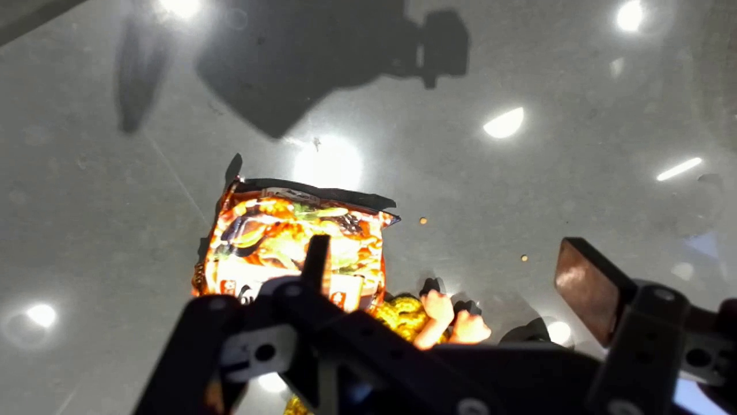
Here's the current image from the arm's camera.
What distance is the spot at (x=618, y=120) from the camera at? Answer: 0.386 meters
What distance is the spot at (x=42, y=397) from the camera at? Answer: 0.403 meters
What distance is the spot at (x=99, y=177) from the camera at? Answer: 0.349 meters
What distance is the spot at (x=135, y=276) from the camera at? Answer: 0.378 meters
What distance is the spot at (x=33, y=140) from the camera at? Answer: 0.334 meters
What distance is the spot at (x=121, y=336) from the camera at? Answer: 0.394 meters
